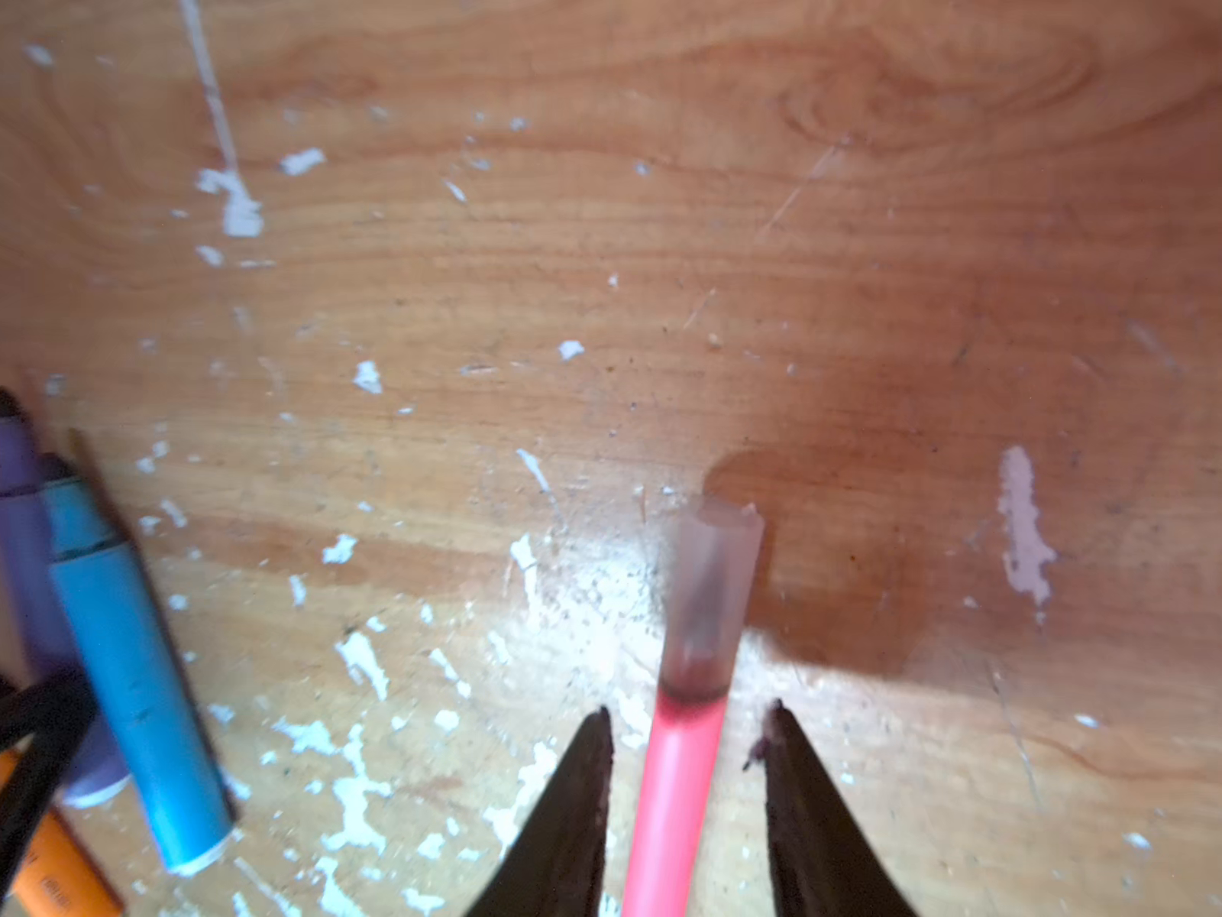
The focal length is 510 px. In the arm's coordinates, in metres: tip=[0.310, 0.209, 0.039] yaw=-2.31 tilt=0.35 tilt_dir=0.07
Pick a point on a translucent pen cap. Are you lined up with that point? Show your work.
Translucent pen cap: at (709, 587)
Going straight down, the gripper lands at: (691, 711)
Error right in the picture ≈ 0.002 m
Error up in the picture ≈ 0.023 m
Picture right, in the arm's axes = (cos(yaw), sin(yaw)) = (cos(-2.31), sin(-2.31)) = (-0.674, -0.739)
Picture up, in the arm's axes = (-sin(yaw), cos(yaw)) = (0.739, -0.674)
Move = error right × picture right + error up × picture up = 0.002 × (-0.674, -0.739) + 0.023 × (0.739, -0.674) = (0.016, -0.017) m
New position = tip + move = (0.310, 0.209) + (0.016, -0.017) = (0.326, 0.192) m
Length of the move = √(0.016² + (-0.017)²) = 0.023 m
Lined up (within 0.02 m)? 0.023 ≥ 0.02, so no
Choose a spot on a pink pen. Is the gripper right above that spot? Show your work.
Pink pen: at (675, 793)
Going straight down, the gripper lands at: (691, 711)
Error right in the picture ≈ -0.003 m
Error up in the picture ≈ -0.018 m
Picture right, in the arm's axes = (cos(yaw), sin(yaw)) = (cos(-2.31), sin(-2.31)) = (-0.674, -0.739)
Picture up, in the arm's axes = (-sin(yaw), cos(yaw)) = (0.739, -0.674)
Move = error right × picture right + error up × picture up = -0.003 × (-0.674, -0.739) + (-0.018) × (0.739, -0.674) = (-0.011, 0.014) m
New position = tip + move = (0.310, 0.209) + (-0.011, 0.014) = (0.299, 0.223) m
Length of the move = √((-0.011)² + 0.014²) = 0.018 m
Lined up (within 0.02 m)? 0.018 < 0.02, so yes
